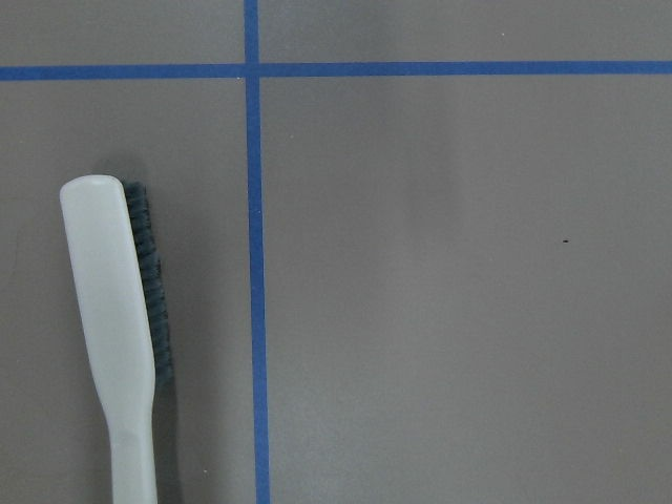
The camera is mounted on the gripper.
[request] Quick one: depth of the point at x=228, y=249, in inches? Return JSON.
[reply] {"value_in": 13.9}
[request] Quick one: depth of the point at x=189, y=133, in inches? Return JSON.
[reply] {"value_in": 13.8}
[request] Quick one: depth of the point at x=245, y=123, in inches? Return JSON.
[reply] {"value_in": 13.9}
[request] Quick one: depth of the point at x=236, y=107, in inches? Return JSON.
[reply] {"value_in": 13.9}
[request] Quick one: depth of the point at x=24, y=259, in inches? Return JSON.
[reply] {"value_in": 13.6}
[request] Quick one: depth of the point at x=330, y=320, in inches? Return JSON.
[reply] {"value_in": 14.0}
